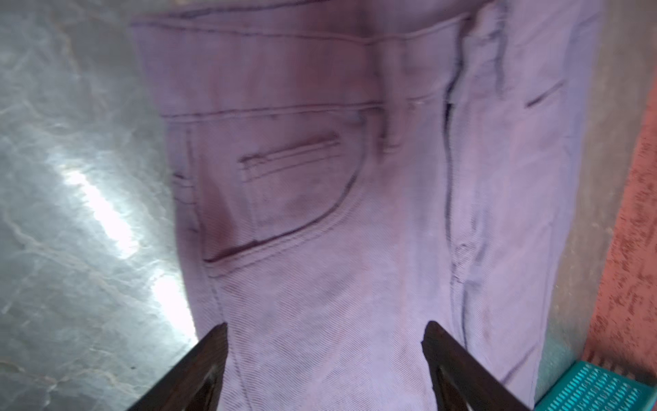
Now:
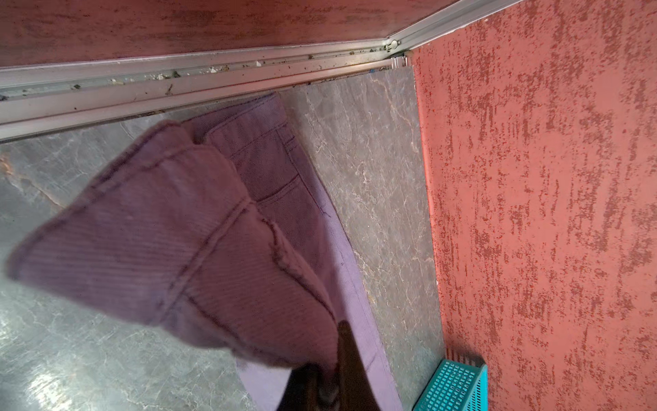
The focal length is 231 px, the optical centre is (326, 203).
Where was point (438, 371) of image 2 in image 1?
[573, 372]
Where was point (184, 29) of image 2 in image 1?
out of view
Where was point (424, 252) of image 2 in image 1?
[606, 218]
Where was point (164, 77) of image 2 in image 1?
out of view
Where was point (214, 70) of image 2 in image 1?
out of view
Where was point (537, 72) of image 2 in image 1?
out of view
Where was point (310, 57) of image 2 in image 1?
out of view
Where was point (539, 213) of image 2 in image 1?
out of view
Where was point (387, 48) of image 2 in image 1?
out of view
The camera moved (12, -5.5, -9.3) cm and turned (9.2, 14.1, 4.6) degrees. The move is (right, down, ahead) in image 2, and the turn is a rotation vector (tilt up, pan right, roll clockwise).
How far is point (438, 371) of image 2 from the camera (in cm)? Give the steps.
In image 1: (573, 372)
Lens distortion: small, but non-square pixels can throw off triangulation
Depth by eye ≈ 66.6 cm
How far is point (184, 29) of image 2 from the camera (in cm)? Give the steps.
In image 1: out of view, so can't triangulate
Depth by eye ≈ 20.7 cm
